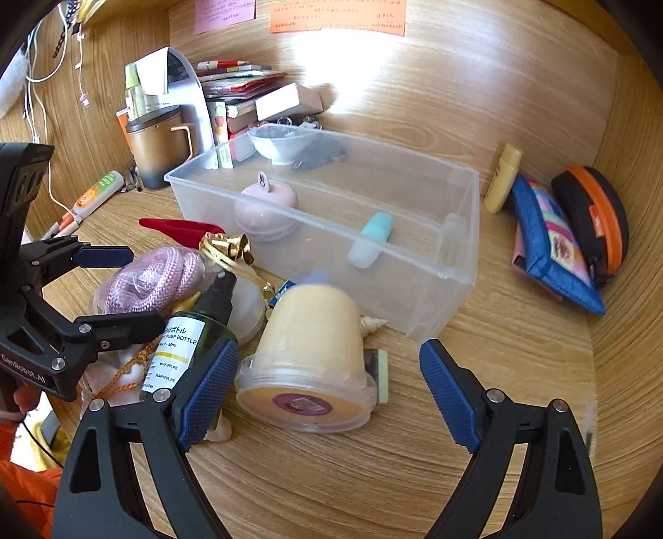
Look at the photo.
Query: From this vantage point, how far off is the surface at (165, 294)?
A) 73 mm
B) 44 mm
C) 201 mm
D) 121 mm
Result: D
Query: What's the range from the camera to the surface at (347, 321)?
A) 77 mm
B) 130 mm
Result: B
Query: What's the distance from my viewpoint to the surface at (479, 280)?
A) 431 mm
B) 217 mm
C) 853 mm
D) 110 mm
Result: B
Query: Estimate the distance between the camera and the surface at (243, 136).
A) 436 mm
B) 256 mm
Result: B
Query: How far is the surface at (243, 136) located from the surface at (246, 63)?
A) 375 mm
B) 188 mm
C) 94 mm
Result: B
Query: Could you estimate how far the surface at (248, 287) is from the camera?
A) 88 mm
B) 164 mm
C) 307 mm
D) 576 mm
Result: B
Query: I need the depth offset of the surface at (246, 63) relative to the surface at (414, 274), please.
A) 268 mm
B) 61 mm
C) 163 mm
D) 99 mm
Result: C
Query: How far does the surface at (347, 321) sit from the surface at (165, 294)?
A) 217 mm
B) 101 mm
Result: B
